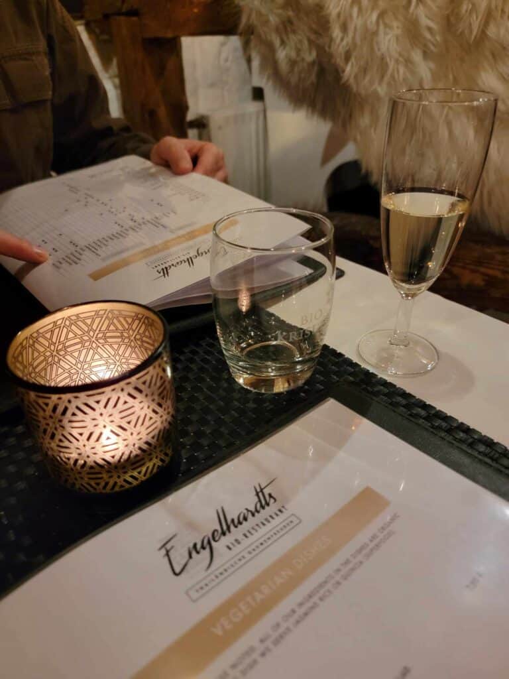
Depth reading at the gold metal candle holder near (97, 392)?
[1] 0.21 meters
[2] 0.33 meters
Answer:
2
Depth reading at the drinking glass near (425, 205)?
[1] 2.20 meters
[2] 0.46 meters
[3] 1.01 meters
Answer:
2
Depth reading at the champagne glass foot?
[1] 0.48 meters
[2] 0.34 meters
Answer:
1
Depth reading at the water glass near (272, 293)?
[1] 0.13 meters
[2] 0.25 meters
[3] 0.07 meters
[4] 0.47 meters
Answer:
4
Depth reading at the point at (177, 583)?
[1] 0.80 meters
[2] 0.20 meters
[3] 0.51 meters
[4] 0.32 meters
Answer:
4
